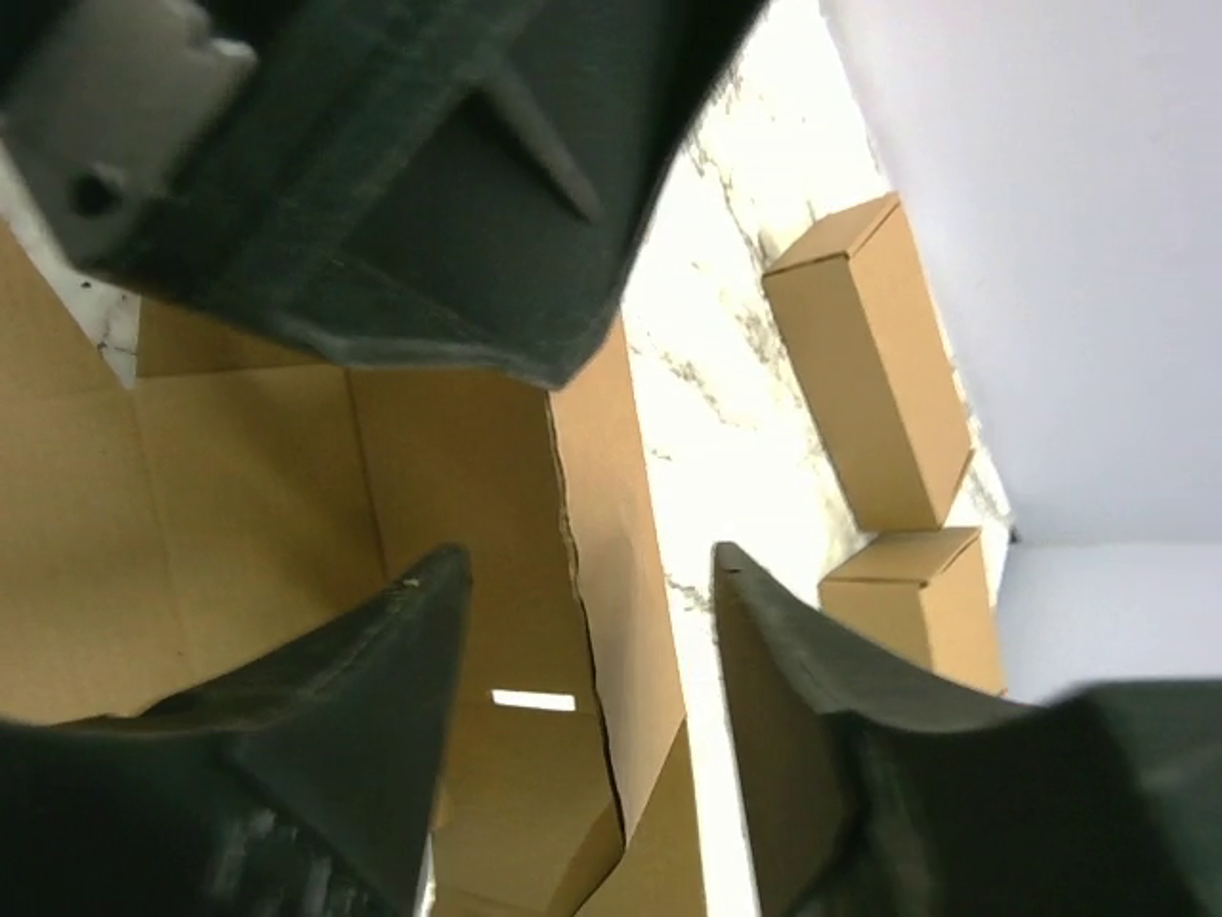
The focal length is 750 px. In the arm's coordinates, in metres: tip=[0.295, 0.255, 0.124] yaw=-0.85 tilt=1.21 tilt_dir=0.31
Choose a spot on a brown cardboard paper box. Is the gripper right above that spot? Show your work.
Brown cardboard paper box: at (201, 514)
Going straight down, the gripper lands at: (330, 571)
Gap right in the picture ≈ -0.037 m
Gap up in the picture ≈ 0.014 m
Picture right, in the arm's axes = (cos(yaw), sin(yaw)) = (cos(-0.85), sin(-0.85)) = (0.660, -0.751)
Picture up, in the arm's axes = (-sin(yaw), cos(yaw)) = (0.751, 0.660)
Move = gap right · picture right + gap up · picture up = -0.037 · (0.660, -0.751) + 0.014 · (0.751, 0.660) = (-0.014, 0.037) m
Target = tip + move = (0.295, 0.255) + (-0.014, 0.037) = (0.281, 0.292) m
Length of the move = √((-0.014)² + 0.037²) = 0.040 m
Lined up (within 0.02 m)? 0.040 ≥ 0.02, so no
